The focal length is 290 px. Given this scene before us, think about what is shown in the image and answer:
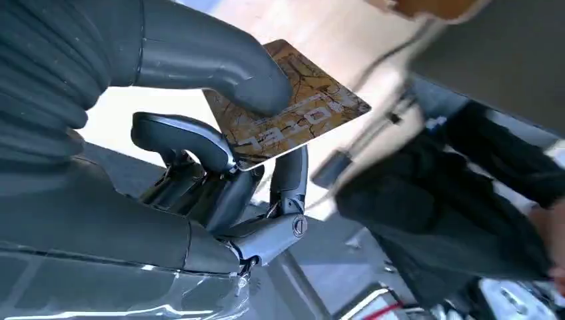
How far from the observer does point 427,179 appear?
0.597m

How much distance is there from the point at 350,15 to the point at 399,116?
25.2cm

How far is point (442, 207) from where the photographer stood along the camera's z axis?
1.723ft

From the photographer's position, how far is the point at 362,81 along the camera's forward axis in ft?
1.319

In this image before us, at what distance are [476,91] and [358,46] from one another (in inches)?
5.76

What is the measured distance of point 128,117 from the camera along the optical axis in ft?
0.843

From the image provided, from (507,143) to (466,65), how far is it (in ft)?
1.326

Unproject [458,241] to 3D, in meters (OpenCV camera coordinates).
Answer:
(0.302, 0.136, 0.491)

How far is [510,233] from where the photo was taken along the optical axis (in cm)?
48.6

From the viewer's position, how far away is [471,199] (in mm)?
534

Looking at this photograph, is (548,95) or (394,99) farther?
(394,99)

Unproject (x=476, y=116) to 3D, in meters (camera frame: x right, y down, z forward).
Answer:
(0.478, -0.113, 0.705)

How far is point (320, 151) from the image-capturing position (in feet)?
1.552

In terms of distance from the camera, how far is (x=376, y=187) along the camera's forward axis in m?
0.541

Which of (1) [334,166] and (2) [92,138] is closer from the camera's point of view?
(2) [92,138]

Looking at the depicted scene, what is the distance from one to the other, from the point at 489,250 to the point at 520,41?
337 millimetres

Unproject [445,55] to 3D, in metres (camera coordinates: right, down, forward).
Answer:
(0.222, -0.145, 0.390)

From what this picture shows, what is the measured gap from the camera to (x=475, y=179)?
0.571 meters

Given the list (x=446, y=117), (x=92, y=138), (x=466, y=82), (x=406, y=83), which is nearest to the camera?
(x=92, y=138)

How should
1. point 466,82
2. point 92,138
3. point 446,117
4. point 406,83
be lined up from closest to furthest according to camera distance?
point 92,138
point 466,82
point 406,83
point 446,117

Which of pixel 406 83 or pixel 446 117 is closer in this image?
pixel 406 83

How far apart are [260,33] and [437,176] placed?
1.620 ft

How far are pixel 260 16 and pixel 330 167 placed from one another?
295mm
